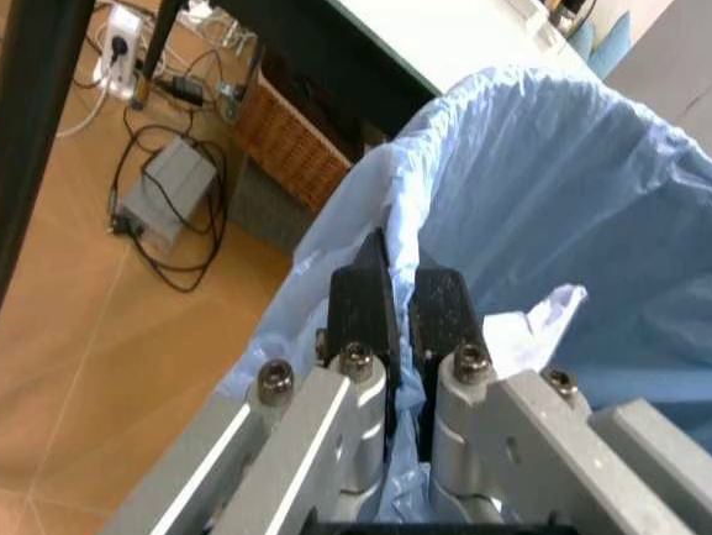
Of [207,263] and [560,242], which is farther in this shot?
[207,263]

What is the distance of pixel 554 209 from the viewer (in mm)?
211

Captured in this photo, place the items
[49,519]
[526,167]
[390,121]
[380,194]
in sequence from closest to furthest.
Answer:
1. [380,194]
2. [526,167]
3. [390,121]
4. [49,519]

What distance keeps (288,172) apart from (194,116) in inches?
14.04

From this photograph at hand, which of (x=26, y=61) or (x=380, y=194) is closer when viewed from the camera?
(x=380, y=194)

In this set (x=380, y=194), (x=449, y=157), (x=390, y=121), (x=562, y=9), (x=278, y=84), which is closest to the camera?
(x=380, y=194)

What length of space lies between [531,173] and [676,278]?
0.088 metres

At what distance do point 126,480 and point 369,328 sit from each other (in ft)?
2.643

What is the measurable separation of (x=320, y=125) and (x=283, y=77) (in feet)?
0.426

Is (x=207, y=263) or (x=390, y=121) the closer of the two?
(x=390, y=121)

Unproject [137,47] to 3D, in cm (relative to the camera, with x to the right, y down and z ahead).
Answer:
(-56.6, -42.7, 101.6)

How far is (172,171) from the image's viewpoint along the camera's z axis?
1.016 meters

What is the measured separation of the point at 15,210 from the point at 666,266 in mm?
530

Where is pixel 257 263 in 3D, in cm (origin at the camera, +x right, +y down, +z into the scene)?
(-27.6, -0.9, 111.2)

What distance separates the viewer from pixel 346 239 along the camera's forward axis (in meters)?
0.144

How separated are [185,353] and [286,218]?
1.283ft

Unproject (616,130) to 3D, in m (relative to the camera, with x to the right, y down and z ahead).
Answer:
(0.124, -0.049, 0.188)

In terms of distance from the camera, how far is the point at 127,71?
1039 mm

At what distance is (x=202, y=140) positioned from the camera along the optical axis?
1181 mm

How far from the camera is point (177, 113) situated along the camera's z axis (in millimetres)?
1174

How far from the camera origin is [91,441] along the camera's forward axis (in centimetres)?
72.4

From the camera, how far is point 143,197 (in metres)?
0.944

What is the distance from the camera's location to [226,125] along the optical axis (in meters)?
1.256
